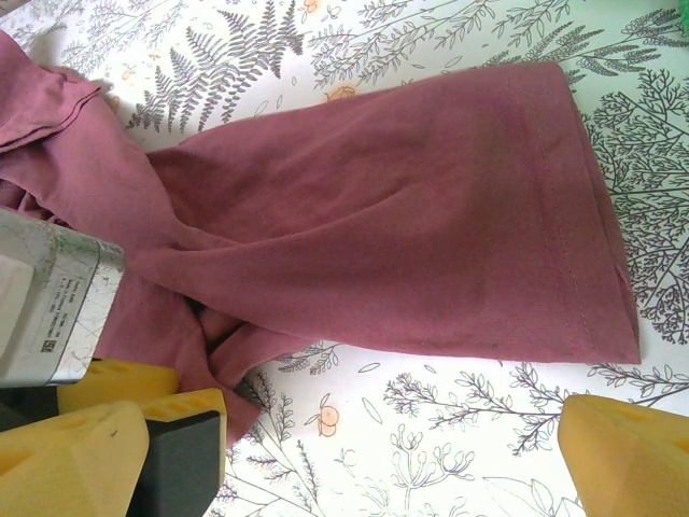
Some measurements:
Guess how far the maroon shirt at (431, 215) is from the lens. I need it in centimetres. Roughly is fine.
18 centimeters
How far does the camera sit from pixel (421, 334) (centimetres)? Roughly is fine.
18 centimeters
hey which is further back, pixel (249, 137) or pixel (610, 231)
pixel (249, 137)
